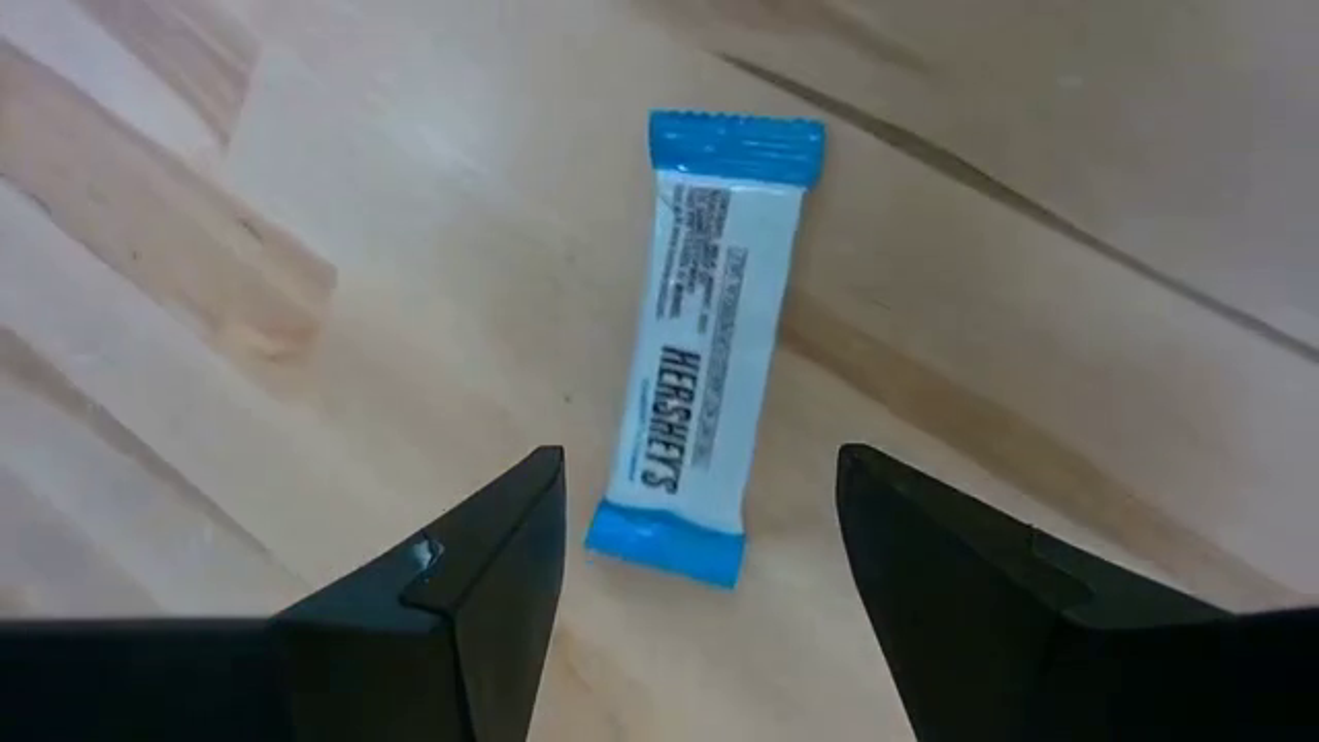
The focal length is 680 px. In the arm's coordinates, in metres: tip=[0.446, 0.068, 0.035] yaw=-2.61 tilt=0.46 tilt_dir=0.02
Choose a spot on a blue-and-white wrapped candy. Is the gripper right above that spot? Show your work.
Blue-and-white wrapped candy: pixel (701, 339)
Spot straight below the gripper: (773, 433)
Error right in the image ≈ -0.013 m
Error up in the image ≈ 0.021 m
Image right, in the arm's axes = (cos(yaw), sin(yaw)) = (cos(-2.61), sin(-2.61)) = (-0.862, -0.507)
Image up, in the arm's axes = (-sin(yaw), cos(yaw)) = (0.507, -0.862)
Move = error right · image right + error up · image up = -0.013 · (-0.862, -0.507) + 0.021 · (0.507, -0.862) = (0.022, -0.012) m
Goal = tip + move = (0.446, 0.068) + (0.022, -0.012) = (0.468, 0.056) m
Length of the move = √(0.022² + (-0.012)²) = 0.025 m
Lined up (within 0.02 m)? 0.025 ≥ 0.02, so no
